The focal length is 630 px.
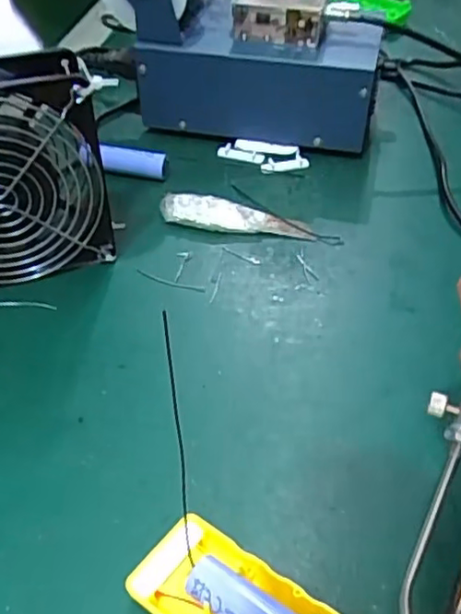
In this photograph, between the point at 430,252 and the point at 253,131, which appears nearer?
the point at 430,252

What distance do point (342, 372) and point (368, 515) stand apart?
0.09m

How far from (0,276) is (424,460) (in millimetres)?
271

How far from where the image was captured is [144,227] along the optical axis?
44.1cm

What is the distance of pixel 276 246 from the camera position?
0.43 m

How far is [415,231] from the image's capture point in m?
0.44

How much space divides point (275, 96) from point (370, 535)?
1.084ft

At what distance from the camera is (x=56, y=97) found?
0.34 metres

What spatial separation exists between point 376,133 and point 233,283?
0.22m

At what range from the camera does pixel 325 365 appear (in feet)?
1.17

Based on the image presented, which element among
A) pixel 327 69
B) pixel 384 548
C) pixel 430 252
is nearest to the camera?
pixel 384 548

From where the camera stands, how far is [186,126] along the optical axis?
0.52m

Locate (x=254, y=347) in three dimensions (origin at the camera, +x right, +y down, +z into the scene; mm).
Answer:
(14, 24, 367)

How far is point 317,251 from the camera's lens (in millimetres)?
425

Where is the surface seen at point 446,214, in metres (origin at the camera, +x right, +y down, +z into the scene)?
(0.152, -0.064, 0.453)

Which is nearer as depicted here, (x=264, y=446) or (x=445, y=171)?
(x=264, y=446)

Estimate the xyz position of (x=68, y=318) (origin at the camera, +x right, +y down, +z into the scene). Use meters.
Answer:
(-0.097, 0.008, 0.379)

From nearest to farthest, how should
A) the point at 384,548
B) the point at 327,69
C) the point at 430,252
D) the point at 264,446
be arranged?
the point at 384,548, the point at 264,446, the point at 430,252, the point at 327,69

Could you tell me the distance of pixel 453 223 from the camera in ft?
1.47

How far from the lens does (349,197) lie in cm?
46.9

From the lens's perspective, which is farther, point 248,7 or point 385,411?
point 248,7

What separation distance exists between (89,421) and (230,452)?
0.08 meters

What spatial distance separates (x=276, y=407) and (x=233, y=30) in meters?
0.30
